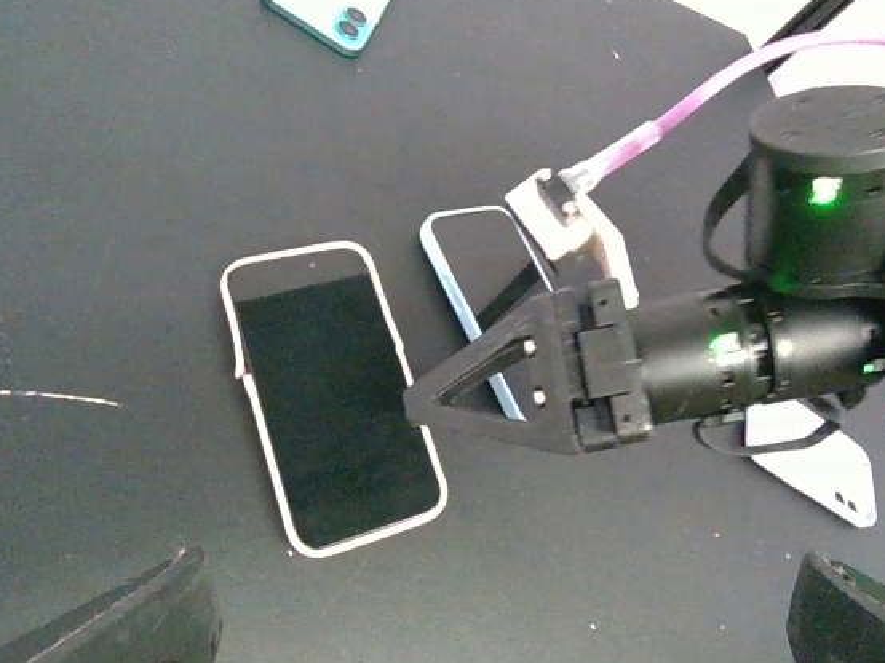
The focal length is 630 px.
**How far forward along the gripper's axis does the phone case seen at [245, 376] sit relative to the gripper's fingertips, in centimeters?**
19.2

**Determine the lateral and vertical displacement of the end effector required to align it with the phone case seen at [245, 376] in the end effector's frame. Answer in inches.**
left by 4.9, down by 2.2

